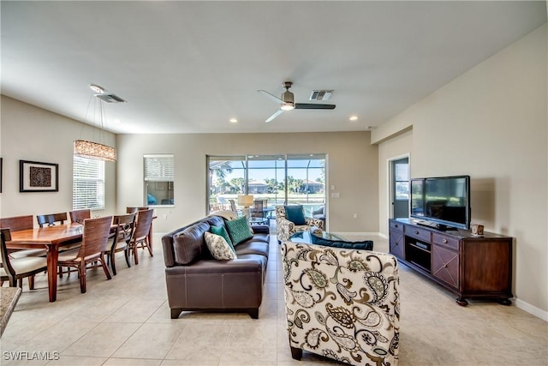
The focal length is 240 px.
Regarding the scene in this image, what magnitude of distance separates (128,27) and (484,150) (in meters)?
4.21

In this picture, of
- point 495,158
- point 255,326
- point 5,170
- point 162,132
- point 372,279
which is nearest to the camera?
point 372,279

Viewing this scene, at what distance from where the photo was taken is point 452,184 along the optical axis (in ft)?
10.2

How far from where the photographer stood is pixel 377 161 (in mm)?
6367

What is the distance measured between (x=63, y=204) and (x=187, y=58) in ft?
14.7

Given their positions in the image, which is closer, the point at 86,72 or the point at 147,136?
the point at 86,72

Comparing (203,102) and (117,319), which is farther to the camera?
(203,102)

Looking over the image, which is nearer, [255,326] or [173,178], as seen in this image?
[255,326]

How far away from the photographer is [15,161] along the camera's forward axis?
4098 millimetres

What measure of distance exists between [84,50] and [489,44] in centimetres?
439

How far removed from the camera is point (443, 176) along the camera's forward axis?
3656 millimetres

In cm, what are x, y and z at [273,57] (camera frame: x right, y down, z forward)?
(-1, -146, 278)

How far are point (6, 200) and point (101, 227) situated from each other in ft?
7.26

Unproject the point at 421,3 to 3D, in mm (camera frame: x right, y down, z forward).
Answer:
(1232, -1500, 1983)

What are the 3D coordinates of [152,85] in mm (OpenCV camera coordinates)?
(-1785, -1438, 3504)

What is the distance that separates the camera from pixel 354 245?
6.17 feet

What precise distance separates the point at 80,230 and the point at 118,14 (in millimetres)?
2859

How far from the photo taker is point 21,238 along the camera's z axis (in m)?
2.85

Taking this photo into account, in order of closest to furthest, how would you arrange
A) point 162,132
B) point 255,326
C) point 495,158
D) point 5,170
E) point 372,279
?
point 372,279 < point 255,326 < point 495,158 < point 5,170 < point 162,132

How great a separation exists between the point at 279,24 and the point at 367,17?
2.62 feet

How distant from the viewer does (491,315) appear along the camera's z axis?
247 cm

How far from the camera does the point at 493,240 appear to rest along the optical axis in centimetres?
263

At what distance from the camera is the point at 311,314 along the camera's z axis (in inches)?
69.2
